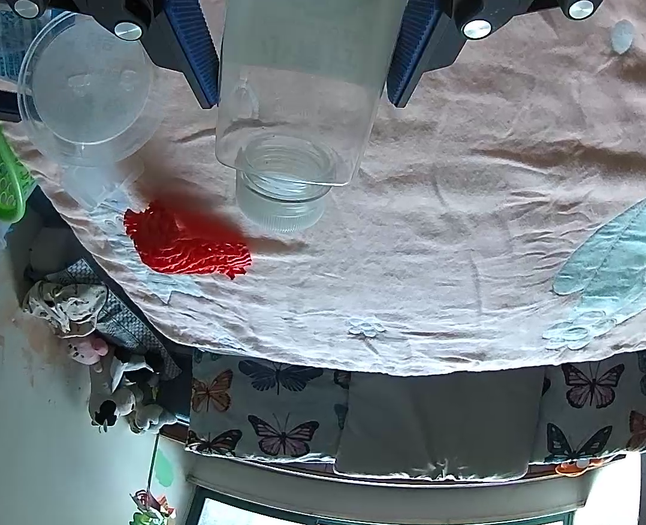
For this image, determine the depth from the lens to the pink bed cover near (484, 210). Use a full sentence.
From the viewpoint of this photo, the pink bed cover near (484, 210) is 237 mm away.

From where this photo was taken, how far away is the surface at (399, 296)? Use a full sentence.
The surface at (399, 296) lies at roughly 339 mm from the camera.

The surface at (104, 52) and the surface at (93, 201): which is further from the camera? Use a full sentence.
Between the surface at (93, 201) and the surface at (104, 52), the one that lies farther from the camera is the surface at (93, 201).

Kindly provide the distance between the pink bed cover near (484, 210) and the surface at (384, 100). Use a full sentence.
Taking depth into account, the pink bed cover near (484, 210) and the surface at (384, 100) are 109 mm apart.

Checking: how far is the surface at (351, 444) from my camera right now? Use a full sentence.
The distance between the lens and the surface at (351, 444) is 1006 mm.

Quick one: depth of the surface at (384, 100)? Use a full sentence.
The surface at (384, 100) is at a depth of 185 mm.

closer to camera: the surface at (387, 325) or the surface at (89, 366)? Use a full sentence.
Between the surface at (387, 325) and the surface at (89, 366), the one more in the foreground is the surface at (387, 325).

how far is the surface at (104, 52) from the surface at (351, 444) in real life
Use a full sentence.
The vector from the surface at (351, 444) to the surface at (104, 52) has a length of 1097 mm.

